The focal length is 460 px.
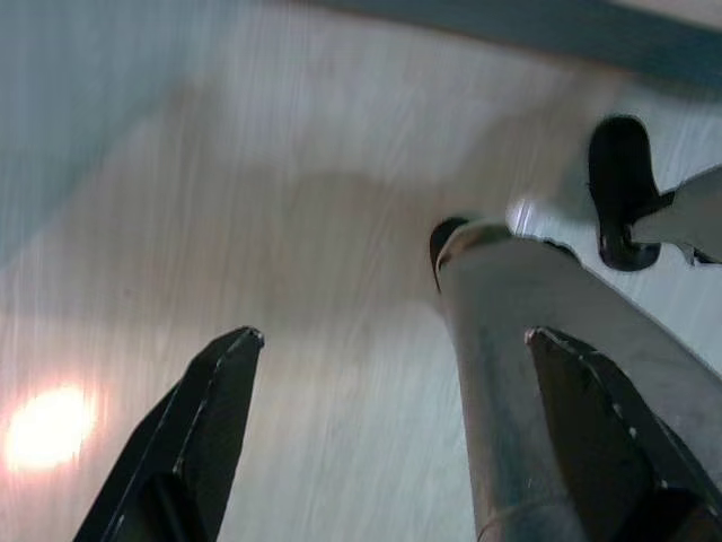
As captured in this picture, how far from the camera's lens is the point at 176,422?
0.242 feet

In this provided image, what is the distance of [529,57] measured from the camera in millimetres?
520

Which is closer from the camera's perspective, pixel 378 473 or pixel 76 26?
pixel 76 26

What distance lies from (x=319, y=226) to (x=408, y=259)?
0.112 metres

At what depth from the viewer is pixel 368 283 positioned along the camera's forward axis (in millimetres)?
558

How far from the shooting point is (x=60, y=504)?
60.1 cm

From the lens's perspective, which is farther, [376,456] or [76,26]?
[376,456]

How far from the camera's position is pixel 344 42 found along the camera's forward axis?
0.505 meters

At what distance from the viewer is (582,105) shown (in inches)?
21.17

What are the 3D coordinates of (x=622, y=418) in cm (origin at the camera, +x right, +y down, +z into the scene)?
(4.3, 2.5, 7.6)

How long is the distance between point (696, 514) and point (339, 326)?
51.4cm

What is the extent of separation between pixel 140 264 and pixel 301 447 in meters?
0.312

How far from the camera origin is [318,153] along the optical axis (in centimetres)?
52.5

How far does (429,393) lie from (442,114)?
0.345 metres

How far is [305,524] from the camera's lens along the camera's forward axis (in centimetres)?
64.0

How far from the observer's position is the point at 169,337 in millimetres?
554

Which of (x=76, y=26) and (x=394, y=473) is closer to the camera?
(x=76, y=26)

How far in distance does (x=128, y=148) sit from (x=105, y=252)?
0.401 ft

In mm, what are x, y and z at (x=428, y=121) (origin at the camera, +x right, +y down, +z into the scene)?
(72, -169, 526)

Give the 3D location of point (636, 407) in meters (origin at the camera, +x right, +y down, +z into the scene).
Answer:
(0.046, 0.023, 0.078)

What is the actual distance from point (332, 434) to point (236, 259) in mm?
264
